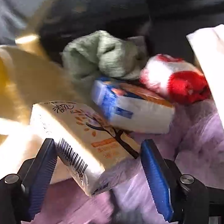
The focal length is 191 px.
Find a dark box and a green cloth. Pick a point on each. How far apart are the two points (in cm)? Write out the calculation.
Dark box: at (100, 6), depth ≈ 17.6 cm
Green cloth: at (104, 55), depth ≈ 17.1 cm
Offset in the image plane ≈ 5.2 cm
Depth offset = 17.6 - 17.1 = 0.5 cm
Distance = √(offset in the image plane² + depth offset²) = √(5.2² + 0.5²) = 5.2 cm
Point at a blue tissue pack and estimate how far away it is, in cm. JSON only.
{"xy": [131, 107], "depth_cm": 12.6}
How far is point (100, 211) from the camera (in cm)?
14.1
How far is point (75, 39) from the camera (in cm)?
18.4
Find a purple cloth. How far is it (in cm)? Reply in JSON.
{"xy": [217, 145], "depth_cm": 11.6}
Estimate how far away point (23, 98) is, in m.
0.166
